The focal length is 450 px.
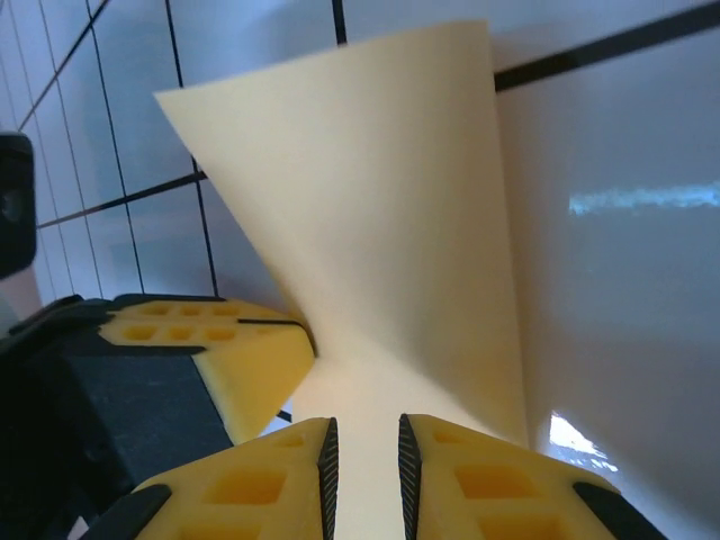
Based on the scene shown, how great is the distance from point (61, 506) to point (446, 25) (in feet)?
0.544

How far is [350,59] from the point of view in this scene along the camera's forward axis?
0.113 meters

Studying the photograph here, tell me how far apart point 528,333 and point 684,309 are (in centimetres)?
2.9

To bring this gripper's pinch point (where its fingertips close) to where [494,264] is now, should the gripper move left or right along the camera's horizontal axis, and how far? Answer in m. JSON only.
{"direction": "right", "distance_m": 0.027}

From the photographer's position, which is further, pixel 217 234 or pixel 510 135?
pixel 217 234

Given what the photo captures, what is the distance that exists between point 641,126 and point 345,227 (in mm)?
73

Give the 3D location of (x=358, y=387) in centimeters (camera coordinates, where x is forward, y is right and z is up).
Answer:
(14.0, 0.0, -3.5)

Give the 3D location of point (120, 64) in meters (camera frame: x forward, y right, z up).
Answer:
(0.231, -0.125, 0.110)

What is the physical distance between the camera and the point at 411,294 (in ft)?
0.371

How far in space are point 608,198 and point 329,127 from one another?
0.246ft

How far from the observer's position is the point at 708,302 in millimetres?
73

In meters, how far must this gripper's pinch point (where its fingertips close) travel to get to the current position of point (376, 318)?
0.039

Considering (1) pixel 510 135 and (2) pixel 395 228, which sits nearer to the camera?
(1) pixel 510 135

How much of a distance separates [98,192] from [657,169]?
1.064 ft

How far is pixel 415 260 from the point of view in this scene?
109 mm

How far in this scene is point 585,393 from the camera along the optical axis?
90mm

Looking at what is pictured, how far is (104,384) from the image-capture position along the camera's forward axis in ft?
0.402

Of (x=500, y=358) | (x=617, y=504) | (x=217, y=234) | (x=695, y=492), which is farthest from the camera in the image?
(x=217, y=234)

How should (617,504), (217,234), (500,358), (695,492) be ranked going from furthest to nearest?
(217,234)
(500,358)
(695,492)
(617,504)

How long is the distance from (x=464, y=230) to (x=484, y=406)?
43mm

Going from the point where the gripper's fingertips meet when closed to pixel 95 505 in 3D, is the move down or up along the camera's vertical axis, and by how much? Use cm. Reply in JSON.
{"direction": "down", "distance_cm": 3.7}

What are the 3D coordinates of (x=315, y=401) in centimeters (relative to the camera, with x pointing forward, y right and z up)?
(16.0, -1.6, -4.5)

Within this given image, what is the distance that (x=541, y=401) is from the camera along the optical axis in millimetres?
97

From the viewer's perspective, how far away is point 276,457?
71 millimetres

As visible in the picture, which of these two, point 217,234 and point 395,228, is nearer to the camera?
point 395,228

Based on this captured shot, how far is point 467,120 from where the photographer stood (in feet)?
0.308

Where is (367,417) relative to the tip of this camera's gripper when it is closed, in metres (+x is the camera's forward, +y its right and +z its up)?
(0.048, 0.000, -0.011)
